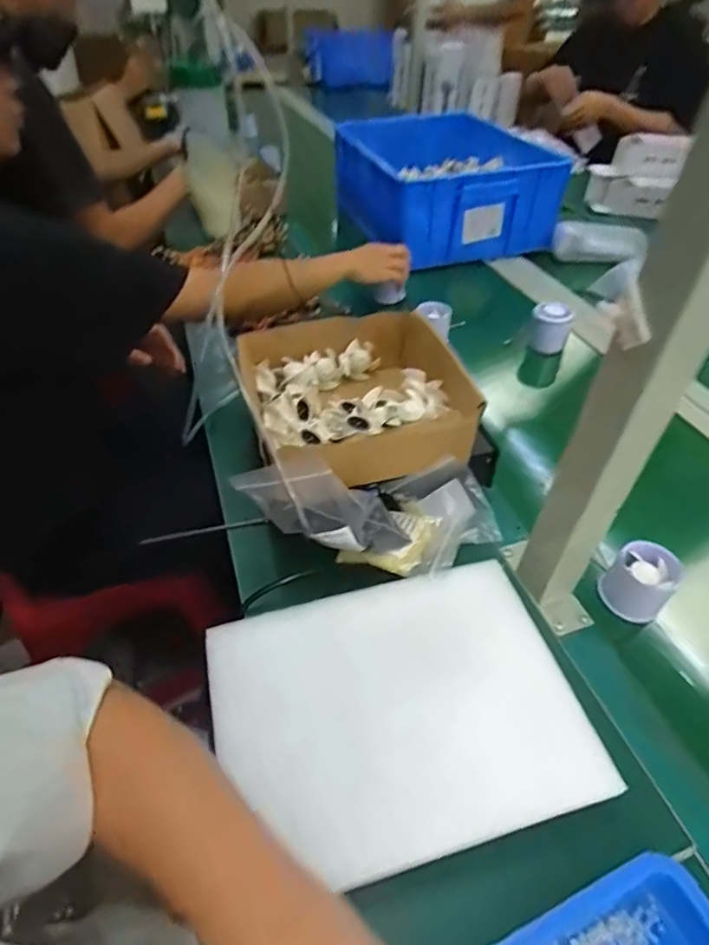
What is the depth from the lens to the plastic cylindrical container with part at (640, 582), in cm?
47.8
